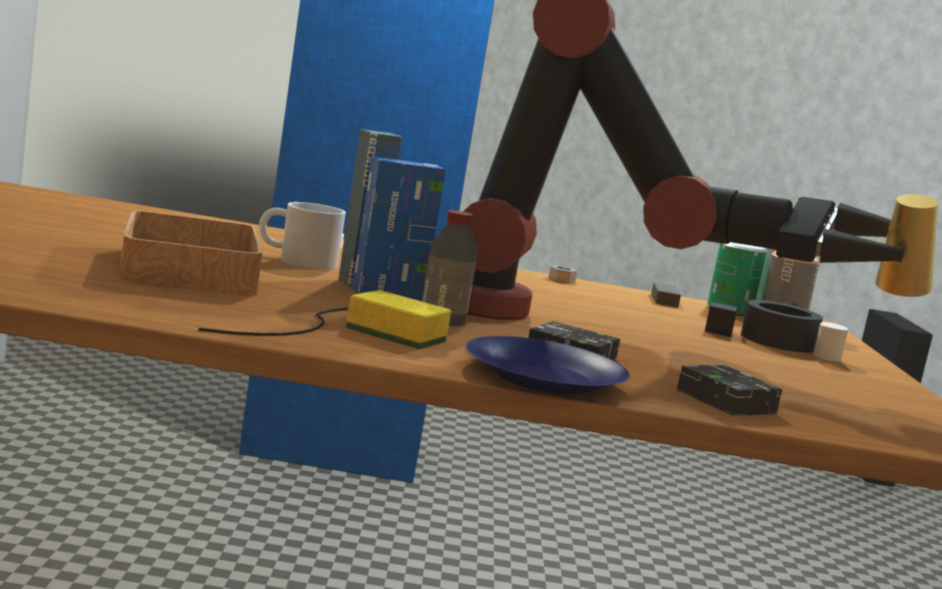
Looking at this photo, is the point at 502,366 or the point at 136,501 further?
the point at 136,501

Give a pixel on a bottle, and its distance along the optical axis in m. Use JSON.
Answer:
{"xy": [452, 267], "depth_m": 1.369}

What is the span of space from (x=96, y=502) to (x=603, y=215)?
3.816 meters

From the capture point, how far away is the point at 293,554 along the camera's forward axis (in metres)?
2.498

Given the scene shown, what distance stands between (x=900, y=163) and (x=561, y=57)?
383.2 centimetres

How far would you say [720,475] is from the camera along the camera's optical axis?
3.545 m

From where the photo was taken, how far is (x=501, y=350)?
126.0cm

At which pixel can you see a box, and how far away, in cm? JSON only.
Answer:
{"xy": [729, 389], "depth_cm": 120.0}

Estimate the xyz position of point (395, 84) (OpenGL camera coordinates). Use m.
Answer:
(-0.188, 0.524, -2.839)

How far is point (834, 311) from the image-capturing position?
16.603 ft

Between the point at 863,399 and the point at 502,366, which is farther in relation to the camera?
the point at 863,399

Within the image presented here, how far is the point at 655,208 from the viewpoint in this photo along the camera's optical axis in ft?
4.840

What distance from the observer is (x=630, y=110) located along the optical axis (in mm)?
1441

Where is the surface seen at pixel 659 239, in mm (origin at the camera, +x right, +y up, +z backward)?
(245, 71, -1481)

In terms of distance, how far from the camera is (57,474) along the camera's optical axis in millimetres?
2707

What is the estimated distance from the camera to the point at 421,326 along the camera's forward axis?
48.97 inches

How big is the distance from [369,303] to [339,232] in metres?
0.357

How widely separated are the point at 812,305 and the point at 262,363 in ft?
14.279

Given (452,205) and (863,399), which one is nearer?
(863,399)
